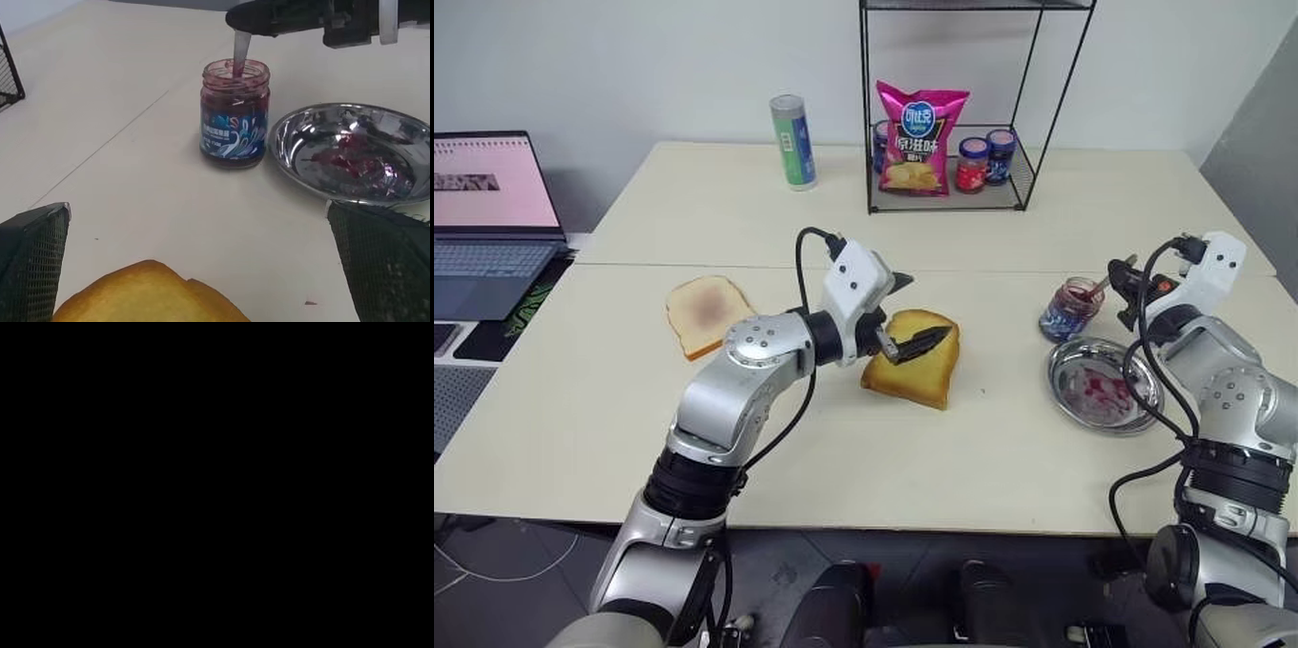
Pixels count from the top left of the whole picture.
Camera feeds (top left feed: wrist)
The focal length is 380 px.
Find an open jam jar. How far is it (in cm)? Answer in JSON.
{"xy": [235, 113], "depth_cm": 28.4}
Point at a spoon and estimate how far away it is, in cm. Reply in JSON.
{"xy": [240, 47], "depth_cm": 27.9}
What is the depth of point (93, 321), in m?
0.21
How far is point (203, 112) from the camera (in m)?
0.30
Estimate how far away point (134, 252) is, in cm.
26.8
